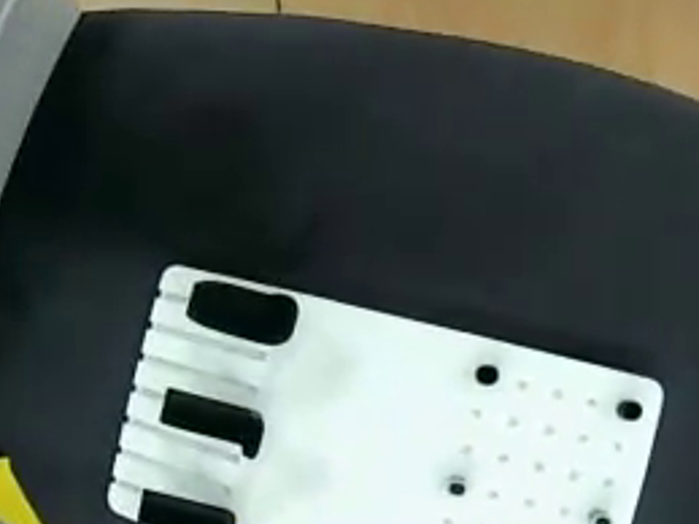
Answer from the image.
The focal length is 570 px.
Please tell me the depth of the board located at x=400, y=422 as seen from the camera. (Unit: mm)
It's about 290 mm away.
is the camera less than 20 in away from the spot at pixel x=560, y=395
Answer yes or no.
Yes.
